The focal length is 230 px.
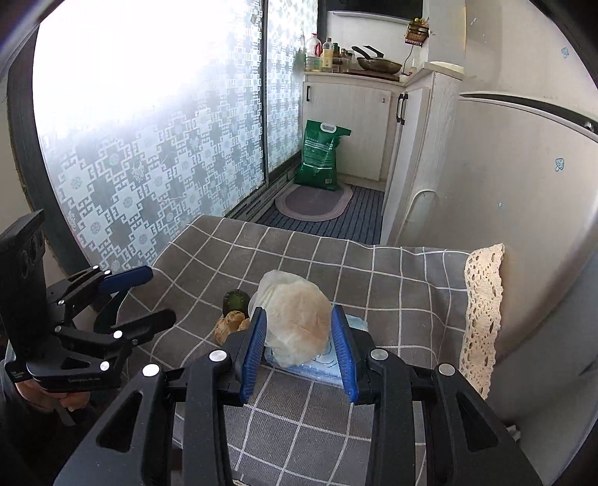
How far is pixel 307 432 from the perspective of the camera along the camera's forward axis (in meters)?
0.115

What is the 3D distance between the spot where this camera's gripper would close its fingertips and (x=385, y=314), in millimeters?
106

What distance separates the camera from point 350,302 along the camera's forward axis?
0.215 metres

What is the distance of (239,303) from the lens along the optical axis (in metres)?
0.192

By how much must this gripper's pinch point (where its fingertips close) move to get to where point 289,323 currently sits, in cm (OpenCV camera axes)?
(-0.7, 1.2, 2.2)

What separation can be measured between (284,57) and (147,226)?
111.1 centimetres

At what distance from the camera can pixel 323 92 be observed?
3.657 ft

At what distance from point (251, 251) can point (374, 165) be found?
50.96 inches

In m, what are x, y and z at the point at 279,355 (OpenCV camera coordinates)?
(-0.013, 0.071, 0.146)

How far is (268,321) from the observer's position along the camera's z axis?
15.2 cm

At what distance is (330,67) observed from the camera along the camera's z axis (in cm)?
105.2

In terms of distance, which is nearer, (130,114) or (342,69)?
(130,114)

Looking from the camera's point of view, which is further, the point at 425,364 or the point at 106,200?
the point at 106,200

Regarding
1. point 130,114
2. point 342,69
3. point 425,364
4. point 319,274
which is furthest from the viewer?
point 342,69

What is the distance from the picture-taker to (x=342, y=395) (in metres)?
0.144

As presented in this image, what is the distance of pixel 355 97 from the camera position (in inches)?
42.10

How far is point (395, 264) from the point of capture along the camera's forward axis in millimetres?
233

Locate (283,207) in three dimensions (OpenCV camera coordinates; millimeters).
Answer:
(-80, -235, 1197)

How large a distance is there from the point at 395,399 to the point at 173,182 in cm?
69.7

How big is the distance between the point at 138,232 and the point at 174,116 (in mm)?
332

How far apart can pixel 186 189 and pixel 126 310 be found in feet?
1.819

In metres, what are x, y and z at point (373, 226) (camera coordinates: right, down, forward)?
(0.376, -0.126, 1.095)

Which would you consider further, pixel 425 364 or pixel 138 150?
pixel 138 150

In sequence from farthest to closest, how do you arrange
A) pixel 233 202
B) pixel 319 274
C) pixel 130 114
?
pixel 233 202
pixel 130 114
pixel 319 274

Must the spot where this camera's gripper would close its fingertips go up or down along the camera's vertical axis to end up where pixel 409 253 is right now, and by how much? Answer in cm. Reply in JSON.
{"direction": "up", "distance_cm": 3.5}

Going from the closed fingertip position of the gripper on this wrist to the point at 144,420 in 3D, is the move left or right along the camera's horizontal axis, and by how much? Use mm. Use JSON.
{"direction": "left", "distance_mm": 44}

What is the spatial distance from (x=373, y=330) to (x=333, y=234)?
0.865 metres
